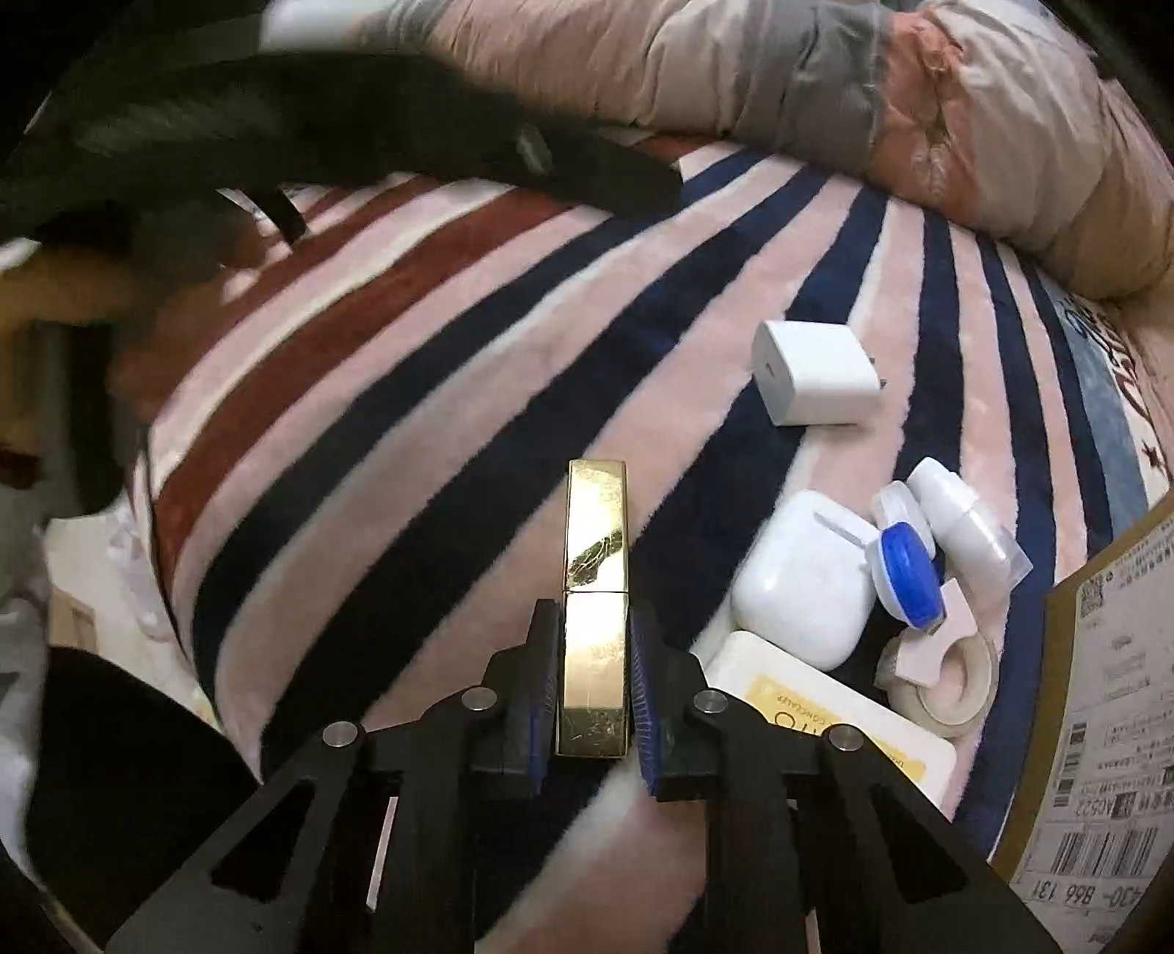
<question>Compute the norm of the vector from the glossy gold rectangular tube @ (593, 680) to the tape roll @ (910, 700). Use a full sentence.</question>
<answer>The 3D distance between the glossy gold rectangular tube @ (593, 680) and the tape roll @ (910, 700) comes to 9.4 centimetres.</answer>
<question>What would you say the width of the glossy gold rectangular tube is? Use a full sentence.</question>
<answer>Measured across, the glossy gold rectangular tube comes to 1.7 centimetres.</answer>
